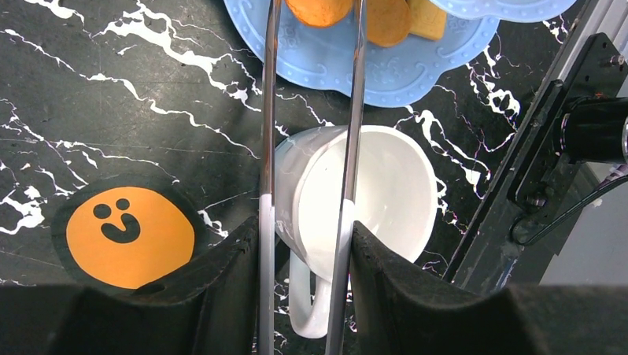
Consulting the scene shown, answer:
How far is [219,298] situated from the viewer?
6.4 cm

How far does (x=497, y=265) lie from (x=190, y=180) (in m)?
0.314

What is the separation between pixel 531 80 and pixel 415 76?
0.150 meters

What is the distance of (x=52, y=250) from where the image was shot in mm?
202

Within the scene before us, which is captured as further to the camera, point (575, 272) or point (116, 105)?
point (575, 272)

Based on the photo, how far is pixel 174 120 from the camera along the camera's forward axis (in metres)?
0.218

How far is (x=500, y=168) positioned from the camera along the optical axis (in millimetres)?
334

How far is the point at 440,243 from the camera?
31.7 cm

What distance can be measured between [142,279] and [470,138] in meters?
0.292

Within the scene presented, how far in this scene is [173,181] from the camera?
22.3 centimetres

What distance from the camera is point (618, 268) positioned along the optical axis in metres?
0.437

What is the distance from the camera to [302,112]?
9.85 inches

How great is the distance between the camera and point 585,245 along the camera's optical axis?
0.403 meters

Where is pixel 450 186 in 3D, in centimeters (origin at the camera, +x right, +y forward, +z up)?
(12.5, 31.2, -0.8)

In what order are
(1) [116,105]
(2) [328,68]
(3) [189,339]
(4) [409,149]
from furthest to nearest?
(2) [328,68], (1) [116,105], (4) [409,149], (3) [189,339]

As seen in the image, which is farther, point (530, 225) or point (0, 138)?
point (530, 225)

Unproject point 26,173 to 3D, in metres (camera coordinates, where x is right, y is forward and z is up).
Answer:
(-0.166, 0.192, 0.002)

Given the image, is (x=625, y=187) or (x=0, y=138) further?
(x=625, y=187)

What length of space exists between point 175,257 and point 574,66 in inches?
16.31

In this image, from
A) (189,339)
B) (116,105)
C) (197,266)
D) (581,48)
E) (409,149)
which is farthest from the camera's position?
(581,48)

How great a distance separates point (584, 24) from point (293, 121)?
0.330 meters

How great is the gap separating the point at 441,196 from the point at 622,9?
0.985 ft

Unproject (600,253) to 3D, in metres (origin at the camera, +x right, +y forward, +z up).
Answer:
(0.354, 0.418, -0.094)
